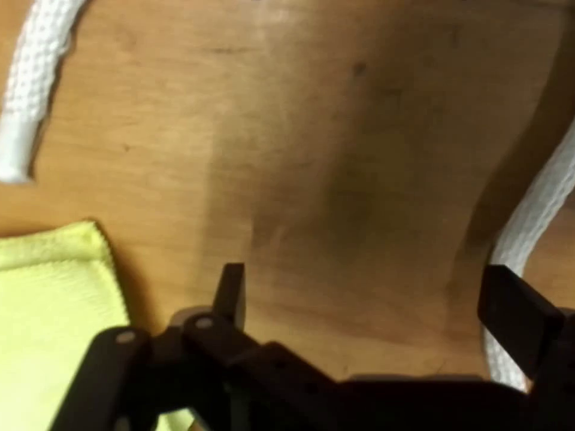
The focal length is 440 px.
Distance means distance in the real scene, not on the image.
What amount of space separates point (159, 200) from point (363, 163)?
3.53 inches

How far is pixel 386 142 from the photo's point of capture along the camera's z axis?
18.1 centimetres

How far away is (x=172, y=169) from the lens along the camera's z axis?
0.187 metres

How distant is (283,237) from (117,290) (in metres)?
0.081

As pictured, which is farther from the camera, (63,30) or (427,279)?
(427,279)

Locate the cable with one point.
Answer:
(555, 173)

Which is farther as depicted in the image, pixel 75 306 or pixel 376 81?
pixel 75 306

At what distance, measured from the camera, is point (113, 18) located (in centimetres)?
16.9

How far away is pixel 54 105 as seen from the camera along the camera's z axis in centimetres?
18.0

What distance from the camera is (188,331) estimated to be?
0.111 meters

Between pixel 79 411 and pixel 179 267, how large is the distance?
11.9 cm

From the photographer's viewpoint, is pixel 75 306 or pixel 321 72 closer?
pixel 321 72

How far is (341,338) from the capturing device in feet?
0.689

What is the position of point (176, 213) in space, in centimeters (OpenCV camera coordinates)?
(-4.9, -0.1, 19.3)

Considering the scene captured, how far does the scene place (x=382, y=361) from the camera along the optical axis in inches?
8.39

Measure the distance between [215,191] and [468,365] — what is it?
0.146 meters

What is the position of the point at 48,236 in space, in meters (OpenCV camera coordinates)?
(-0.108, 0.009, 0.197)

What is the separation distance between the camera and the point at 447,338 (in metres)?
0.208
